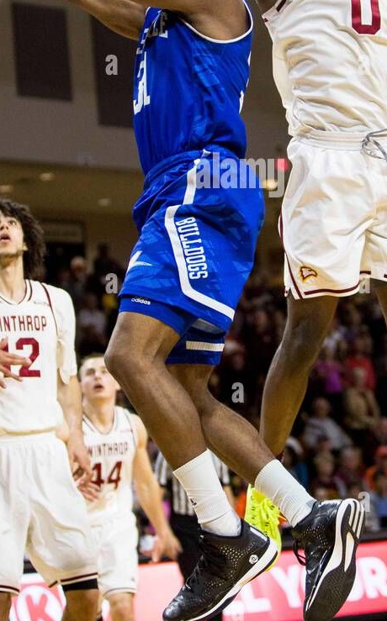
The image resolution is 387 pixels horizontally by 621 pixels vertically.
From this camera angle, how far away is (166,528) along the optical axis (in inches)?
350

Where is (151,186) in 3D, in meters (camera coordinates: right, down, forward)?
(-0.15, -0.43, 4.68)

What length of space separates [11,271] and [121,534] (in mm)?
2330

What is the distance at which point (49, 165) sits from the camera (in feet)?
61.5

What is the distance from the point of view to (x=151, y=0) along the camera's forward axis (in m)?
4.43

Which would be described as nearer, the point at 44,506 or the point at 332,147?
the point at 332,147

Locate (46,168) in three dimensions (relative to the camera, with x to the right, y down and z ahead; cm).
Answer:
(-210, -203, 1913)

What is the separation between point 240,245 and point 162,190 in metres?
0.33

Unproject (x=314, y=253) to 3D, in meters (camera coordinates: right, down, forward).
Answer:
(0.46, -0.22, 5.09)

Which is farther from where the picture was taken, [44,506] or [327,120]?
[44,506]

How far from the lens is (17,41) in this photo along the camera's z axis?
18.3 m

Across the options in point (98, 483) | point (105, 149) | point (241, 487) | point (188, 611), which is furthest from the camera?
point (105, 149)

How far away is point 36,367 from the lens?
655 centimetres

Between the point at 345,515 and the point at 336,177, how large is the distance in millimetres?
1344

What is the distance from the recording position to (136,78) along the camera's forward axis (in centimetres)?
490

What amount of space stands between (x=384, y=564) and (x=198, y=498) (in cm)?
808

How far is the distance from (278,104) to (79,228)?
15.9 feet

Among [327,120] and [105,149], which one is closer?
[327,120]

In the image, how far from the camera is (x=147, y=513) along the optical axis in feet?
28.9

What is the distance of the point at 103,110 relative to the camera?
18868 millimetres

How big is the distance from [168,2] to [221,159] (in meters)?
0.57

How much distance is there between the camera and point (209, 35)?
4.66 metres

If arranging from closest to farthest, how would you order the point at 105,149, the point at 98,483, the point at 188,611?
the point at 188,611 < the point at 98,483 < the point at 105,149
